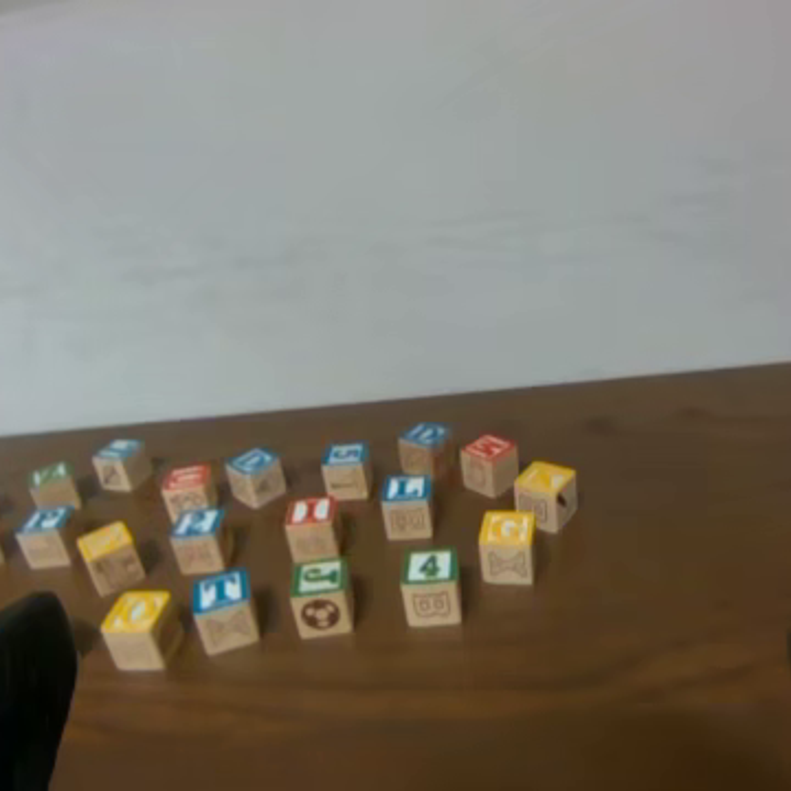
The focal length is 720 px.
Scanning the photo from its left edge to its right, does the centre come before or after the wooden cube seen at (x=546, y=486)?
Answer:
before
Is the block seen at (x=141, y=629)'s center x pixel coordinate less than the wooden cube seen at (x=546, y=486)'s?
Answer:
yes
